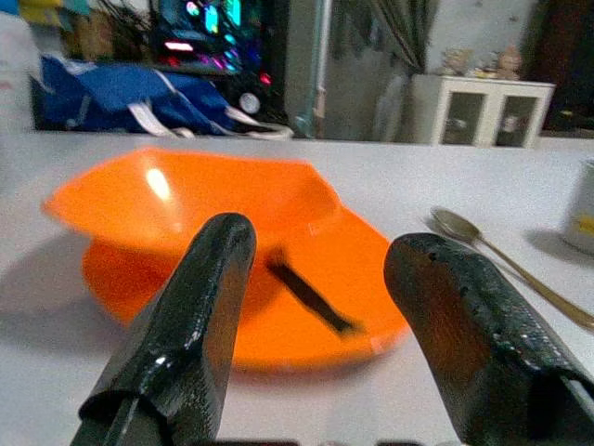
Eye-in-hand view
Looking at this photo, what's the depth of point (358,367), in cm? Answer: 19.7
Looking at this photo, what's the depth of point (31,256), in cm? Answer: 28.0
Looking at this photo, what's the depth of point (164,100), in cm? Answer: 86.3
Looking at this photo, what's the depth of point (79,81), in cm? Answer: 79.0
